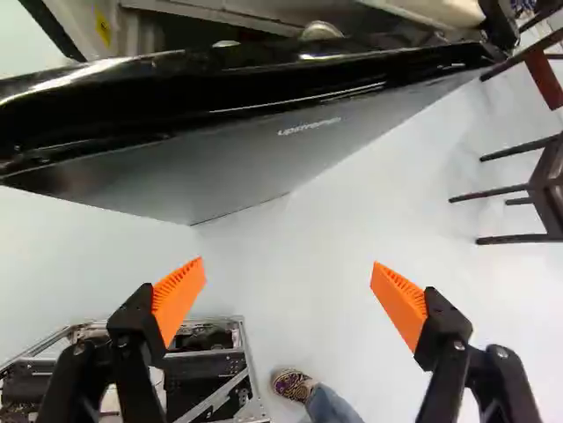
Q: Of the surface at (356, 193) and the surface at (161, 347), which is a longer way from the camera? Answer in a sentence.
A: Seen from the camera, of the surface at (356, 193) and the surface at (161, 347) the further one is the surface at (356, 193).
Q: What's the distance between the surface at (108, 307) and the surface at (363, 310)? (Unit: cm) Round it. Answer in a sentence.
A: The Euclidean distance from the surface at (108, 307) to the surface at (363, 310) measures 106 cm.
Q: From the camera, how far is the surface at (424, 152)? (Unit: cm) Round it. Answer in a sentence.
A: Along the camera's viewing axis, the surface at (424, 152) is 124 cm out.
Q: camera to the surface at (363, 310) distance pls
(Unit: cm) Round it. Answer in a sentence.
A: The surface at (363, 310) has a depth from the camera of 104 cm.
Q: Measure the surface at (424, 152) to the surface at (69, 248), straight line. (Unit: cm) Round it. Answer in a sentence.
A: The vector from the surface at (424, 152) to the surface at (69, 248) has a length of 173 cm.
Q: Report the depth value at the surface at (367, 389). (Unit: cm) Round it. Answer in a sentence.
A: By my estimate, the surface at (367, 389) is 101 cm from the camera.
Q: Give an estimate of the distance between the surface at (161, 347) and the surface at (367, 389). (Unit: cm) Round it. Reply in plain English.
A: Straight-line distance, the surface at (161, 347) to the surface at (367, 389): 125 cm.
